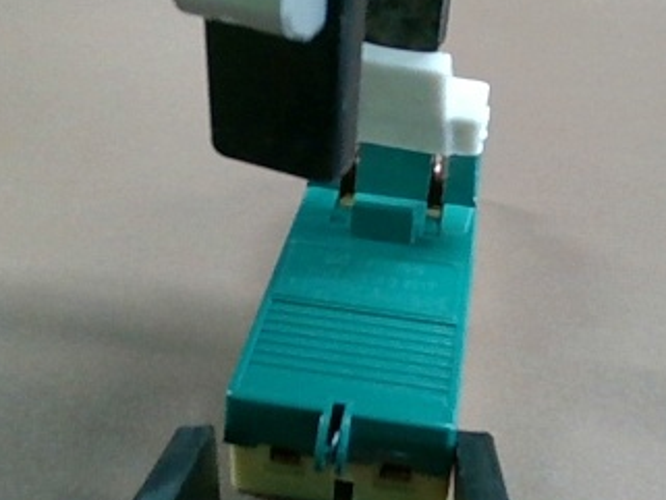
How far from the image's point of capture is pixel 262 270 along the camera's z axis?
22.6 centimetres

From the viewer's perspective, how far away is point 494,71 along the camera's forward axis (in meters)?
0.333

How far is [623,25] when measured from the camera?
378 mm

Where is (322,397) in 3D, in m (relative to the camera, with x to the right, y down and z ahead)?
(-0.002, 0.027, 0.150)

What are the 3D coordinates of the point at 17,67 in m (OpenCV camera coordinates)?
(-0.125, -0.073, 0.327)

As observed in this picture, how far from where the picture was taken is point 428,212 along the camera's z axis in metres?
0.193

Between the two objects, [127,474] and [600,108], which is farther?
[600,108]

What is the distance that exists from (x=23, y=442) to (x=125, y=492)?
0.027 metres

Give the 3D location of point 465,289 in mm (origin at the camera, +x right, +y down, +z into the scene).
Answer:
(29, 8, 173)

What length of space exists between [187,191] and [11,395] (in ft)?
0.291

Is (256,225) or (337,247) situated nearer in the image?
(337,247)

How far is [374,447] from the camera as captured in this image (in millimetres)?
149

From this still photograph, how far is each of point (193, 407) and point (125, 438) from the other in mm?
16

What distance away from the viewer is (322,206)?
0.193 metres

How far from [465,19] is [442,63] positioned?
0.746ft

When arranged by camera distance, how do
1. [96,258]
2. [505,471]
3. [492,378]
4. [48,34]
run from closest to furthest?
[505,471] < [492,378] < [96,258] < [48,34]

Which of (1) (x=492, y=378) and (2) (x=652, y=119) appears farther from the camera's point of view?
(2) (x=652, y=119)

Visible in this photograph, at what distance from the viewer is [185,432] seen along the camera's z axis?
0.160 metres

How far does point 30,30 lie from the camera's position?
0.358m

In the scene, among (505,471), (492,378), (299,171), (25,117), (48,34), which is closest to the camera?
(299,171)

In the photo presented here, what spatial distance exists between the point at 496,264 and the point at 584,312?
2.9 centimetres

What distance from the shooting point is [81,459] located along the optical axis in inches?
6.88

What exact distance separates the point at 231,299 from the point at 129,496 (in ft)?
0.205
